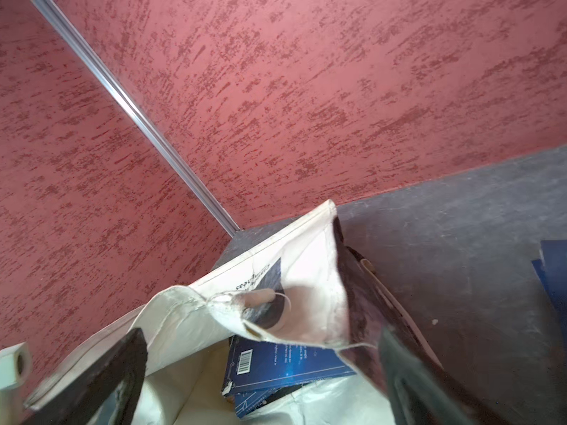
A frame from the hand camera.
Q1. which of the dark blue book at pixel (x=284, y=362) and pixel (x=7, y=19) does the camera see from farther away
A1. Pixel (x=7, y=19).

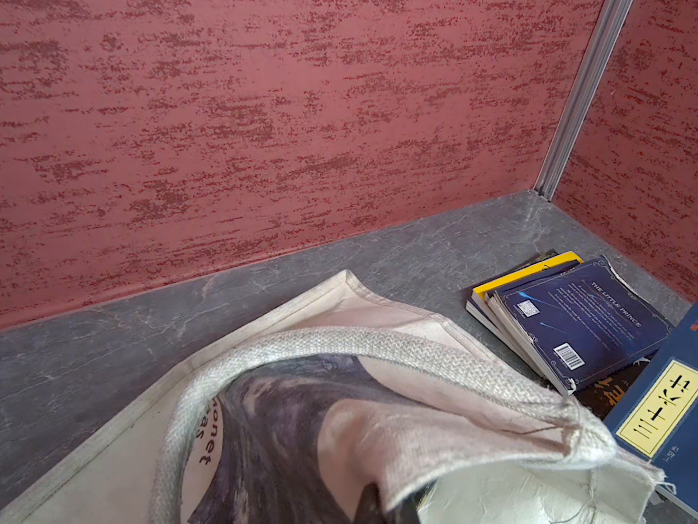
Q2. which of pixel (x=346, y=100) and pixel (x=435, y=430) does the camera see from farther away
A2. Pixel (x=346, y=100).

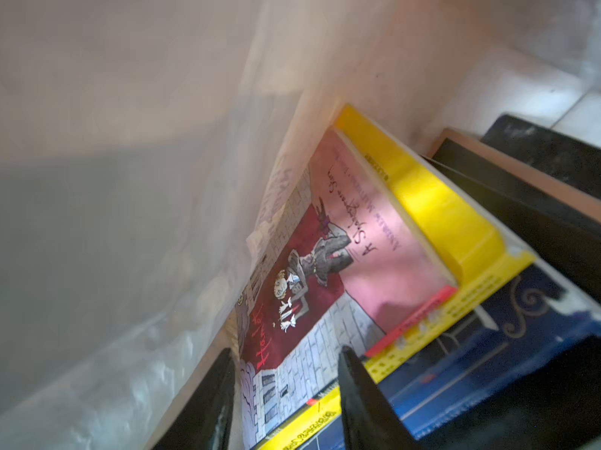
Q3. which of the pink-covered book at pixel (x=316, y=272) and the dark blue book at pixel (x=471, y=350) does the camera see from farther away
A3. The pink-covered book.

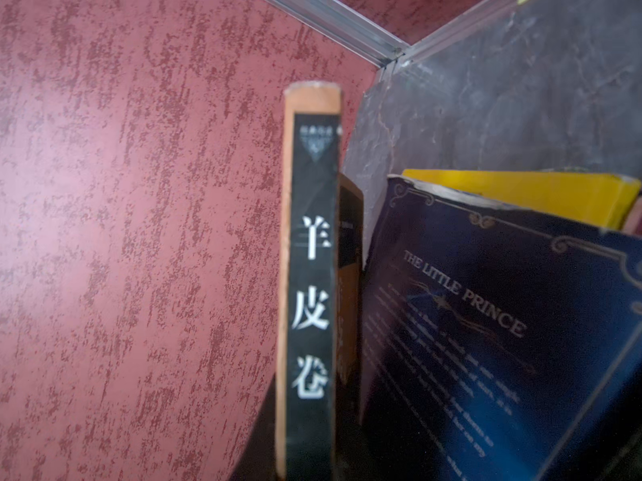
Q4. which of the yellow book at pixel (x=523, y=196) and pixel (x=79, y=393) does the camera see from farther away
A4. Pixel (x=79, y=393).

